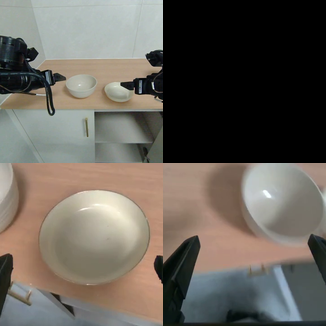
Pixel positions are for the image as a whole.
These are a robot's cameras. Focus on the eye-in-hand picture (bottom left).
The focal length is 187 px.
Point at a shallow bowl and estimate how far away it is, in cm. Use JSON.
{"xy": [93, 237], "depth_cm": 27.7}
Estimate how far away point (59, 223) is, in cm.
29.8
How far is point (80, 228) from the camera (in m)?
0.288
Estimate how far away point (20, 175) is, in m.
0.372
